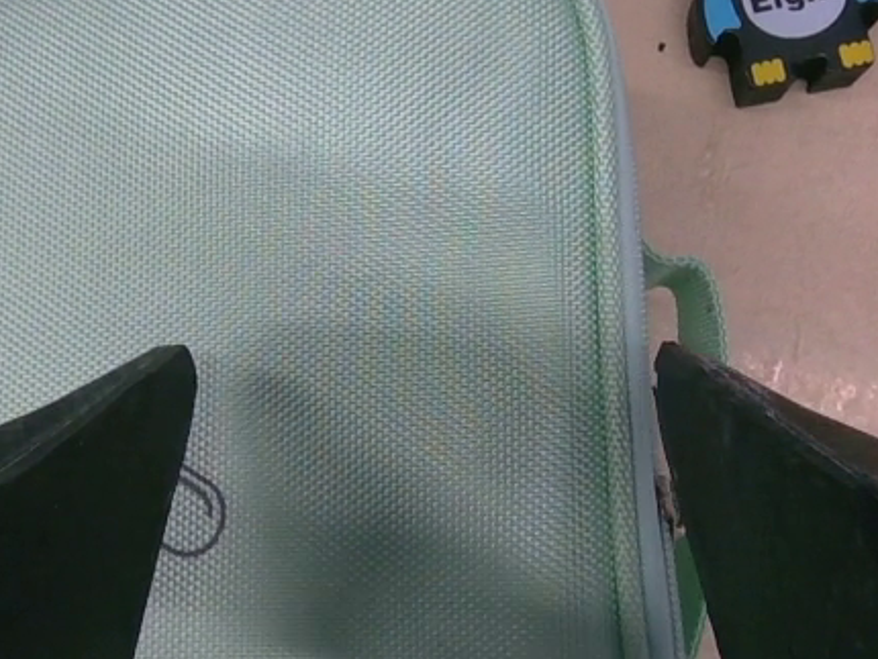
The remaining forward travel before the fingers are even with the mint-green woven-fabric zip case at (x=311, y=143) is 5 cm.
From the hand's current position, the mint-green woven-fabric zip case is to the left.
